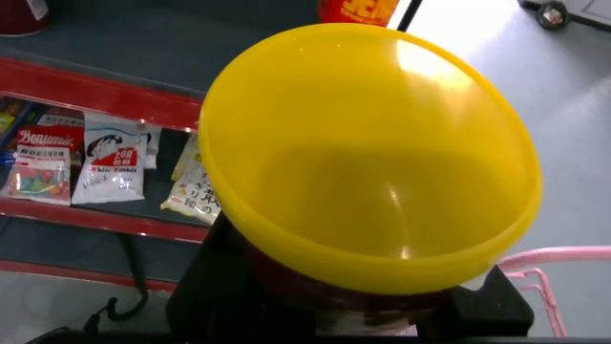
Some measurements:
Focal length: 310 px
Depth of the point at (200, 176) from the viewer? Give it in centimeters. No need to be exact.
72 cm.
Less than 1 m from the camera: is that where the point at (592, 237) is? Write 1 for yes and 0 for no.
0
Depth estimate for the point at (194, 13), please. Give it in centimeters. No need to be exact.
40 cm.
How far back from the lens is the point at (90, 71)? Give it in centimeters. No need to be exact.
32 cm.
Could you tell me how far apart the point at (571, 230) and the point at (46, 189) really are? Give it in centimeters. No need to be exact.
224 cm.
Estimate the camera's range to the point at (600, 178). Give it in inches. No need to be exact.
76 in.
